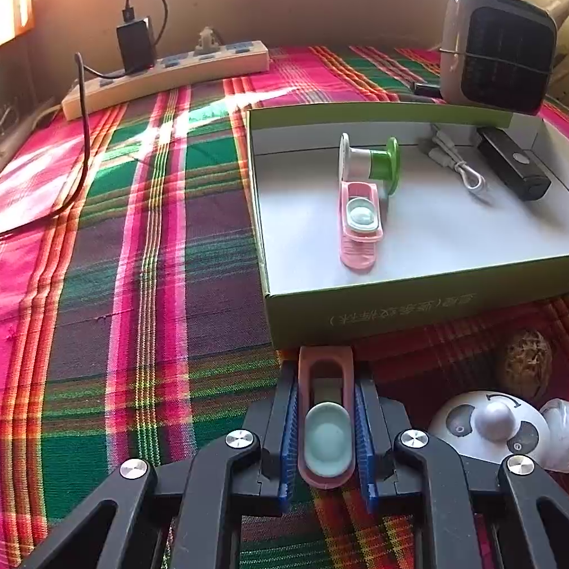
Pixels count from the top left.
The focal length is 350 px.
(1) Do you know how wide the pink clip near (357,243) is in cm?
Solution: It measures about 1.8 cm.
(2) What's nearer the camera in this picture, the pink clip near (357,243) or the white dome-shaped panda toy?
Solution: The white dome-shaped panda toy is nearer the lens.
